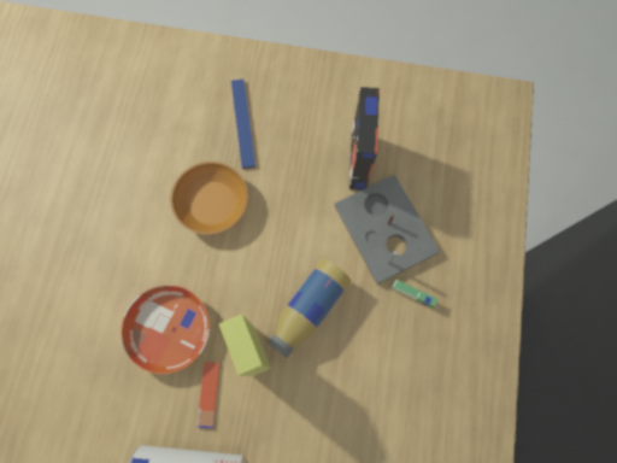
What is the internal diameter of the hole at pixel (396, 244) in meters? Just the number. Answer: 0.028
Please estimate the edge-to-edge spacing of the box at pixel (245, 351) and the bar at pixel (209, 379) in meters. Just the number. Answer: 0.030
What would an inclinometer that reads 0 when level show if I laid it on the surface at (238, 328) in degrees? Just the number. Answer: 1
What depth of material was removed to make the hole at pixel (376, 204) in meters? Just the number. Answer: 0.011
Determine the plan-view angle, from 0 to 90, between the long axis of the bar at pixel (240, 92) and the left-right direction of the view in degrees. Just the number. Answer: 81
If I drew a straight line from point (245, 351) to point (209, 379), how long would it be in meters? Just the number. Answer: 0.139
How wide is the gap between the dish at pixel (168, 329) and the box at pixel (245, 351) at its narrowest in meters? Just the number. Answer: 0.030
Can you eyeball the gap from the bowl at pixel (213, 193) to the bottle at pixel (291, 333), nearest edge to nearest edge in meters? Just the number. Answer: 0.113
